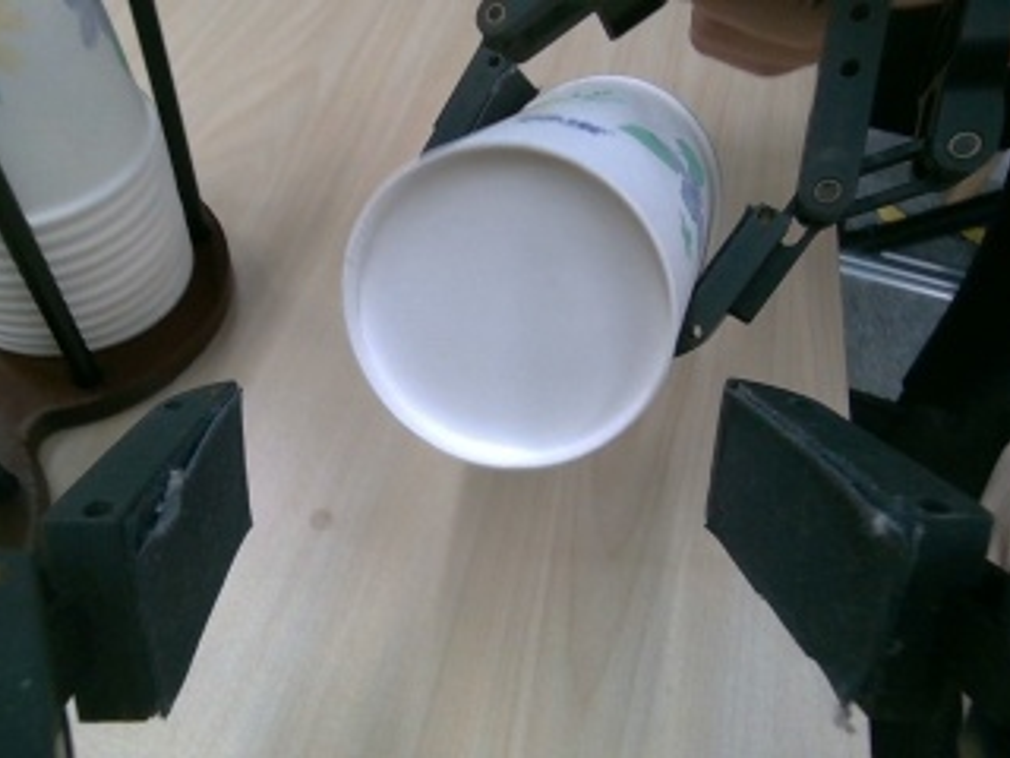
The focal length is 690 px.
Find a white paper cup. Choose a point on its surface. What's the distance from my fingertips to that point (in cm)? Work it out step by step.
Where the fingertips would meet: pixel (472, 424), depth ≈ 11.4 cm
White paper cup: pixel (528, 257), depth ≈ 10.7 cm
Forward = object depth - fingertip depth = 10.7 - 11.4 = -0.7 cm
Right of the fingertips ≈ 0.8 cm
Down from the fingertips ≈ -2.7 cm
Total distance = sqrt(forward^2 + right^2 + down^2) = sqrt((-0.7)^2 + 0.8^2 + (-2.7)^2) = 2.9 cm
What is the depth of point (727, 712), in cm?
17.3
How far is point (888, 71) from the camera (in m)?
0.136
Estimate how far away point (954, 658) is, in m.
0.065
